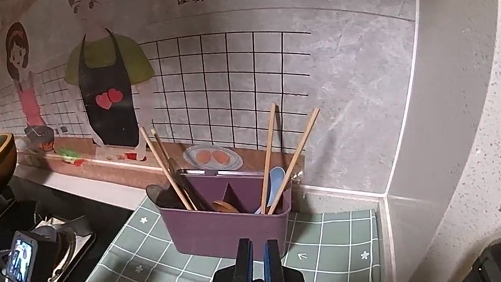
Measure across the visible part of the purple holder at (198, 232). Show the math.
Actual span: about 13.1 cm
Edges: (221, 257), (227, 173)
Apparent span = sqrt((227 - 221)^2 + (257 - 173)^2) = 84 px
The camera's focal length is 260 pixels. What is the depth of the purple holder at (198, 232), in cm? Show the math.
Depth = focal length * actual span / apparent span = 260 * 13.1 / 84 = 40.5 cm
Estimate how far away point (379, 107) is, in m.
0.338
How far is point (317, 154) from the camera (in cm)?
41.2
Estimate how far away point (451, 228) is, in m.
0.192
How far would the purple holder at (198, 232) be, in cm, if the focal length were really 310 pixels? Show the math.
Depth = focal length * actual span / apparent span = 310 * 13.1 / 84 = 48.3 cm
